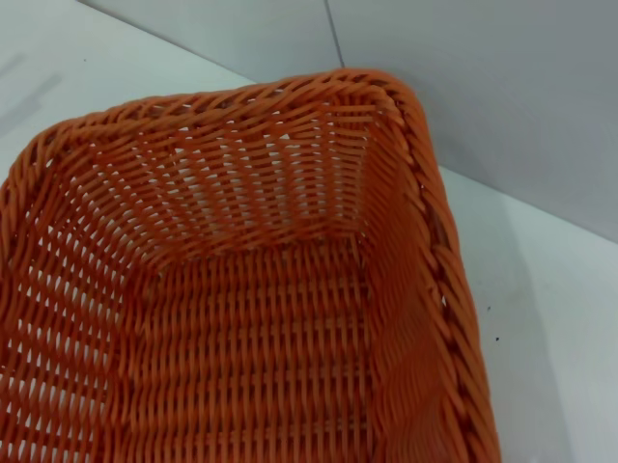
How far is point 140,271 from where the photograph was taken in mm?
391
